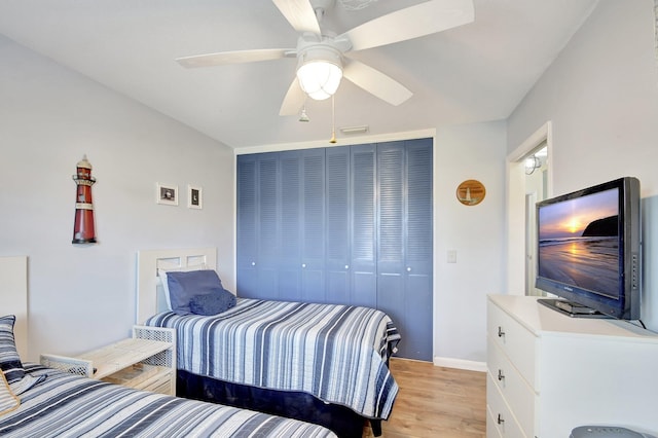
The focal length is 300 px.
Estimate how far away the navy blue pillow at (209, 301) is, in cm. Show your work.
Edge pixels: (189, 310), (235, 296)
Actual span ≈ 40.1 cm
Span in the image = √((235 - 189)² + (310 - 296)²) = 48 px
Depth = focal length × actual span / span in the image = 300 × 40.1 / 48 = 250.6 cm
